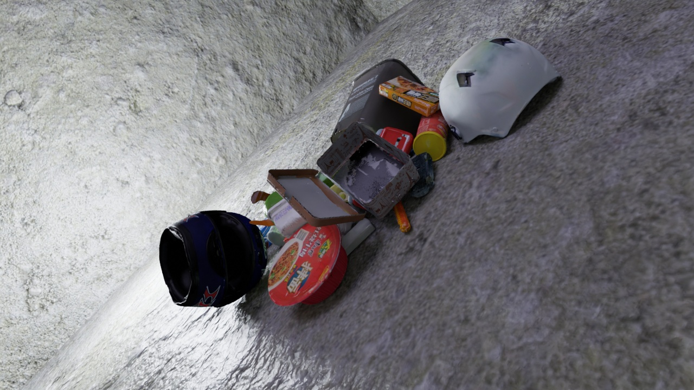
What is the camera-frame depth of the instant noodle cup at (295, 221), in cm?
108.7
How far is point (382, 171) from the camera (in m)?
1.062
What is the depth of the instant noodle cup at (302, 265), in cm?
98.1
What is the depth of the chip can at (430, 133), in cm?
114.5
